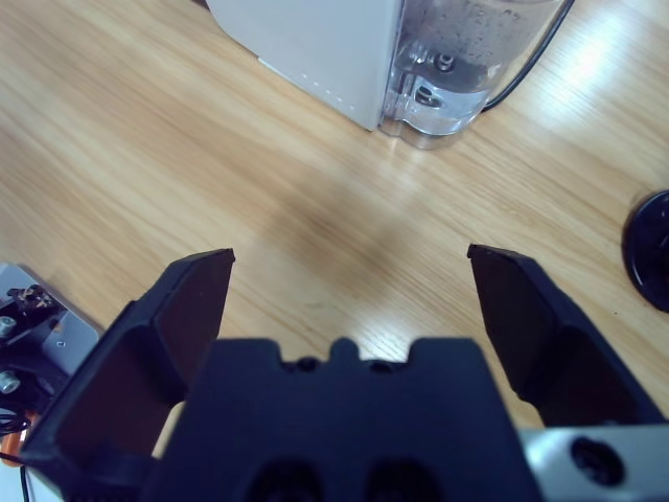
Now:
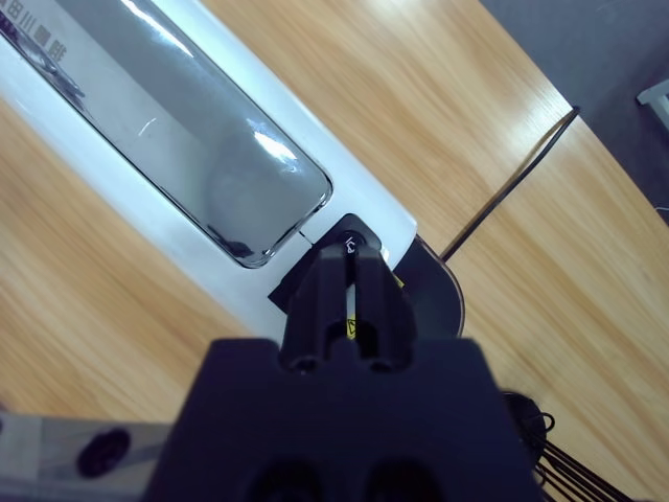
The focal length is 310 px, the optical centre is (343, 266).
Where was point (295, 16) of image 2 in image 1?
out of view
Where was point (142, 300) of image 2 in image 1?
[202, 142]
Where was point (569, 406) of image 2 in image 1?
out of view
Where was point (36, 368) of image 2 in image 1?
[90, 236]
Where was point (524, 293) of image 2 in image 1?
[653, 76]
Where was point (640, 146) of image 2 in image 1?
out of view
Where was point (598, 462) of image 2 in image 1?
out of view
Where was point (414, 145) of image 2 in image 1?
out of view
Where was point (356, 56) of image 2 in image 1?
out of view
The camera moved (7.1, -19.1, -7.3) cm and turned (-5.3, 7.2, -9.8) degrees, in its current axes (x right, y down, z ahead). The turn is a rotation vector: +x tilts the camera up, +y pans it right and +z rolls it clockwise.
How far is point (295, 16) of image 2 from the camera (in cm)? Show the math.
Match in image 1: out of view, so can't triangulate
Depth ≈ 34.0 cm
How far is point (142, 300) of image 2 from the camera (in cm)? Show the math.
Match in image 1: (202, 142)
Lens distortion: small
Corrected for the turn = (202, 142) rotated by (5.3, -7.2, 9.8) degrees = (173, 69)
Parallax in y = 69 − 300 = -231 px
Pixels from centre = 69 − 266 = -197 px
Depth = (focal length × move down − pixels from centre × move ahead) / parallax = (310 × (-19.1) − (-197) × (-7.3)) / (-231) = (-5921 − 1438.1) / (-231) = -7359.1 / (-231) = 31.9 cm
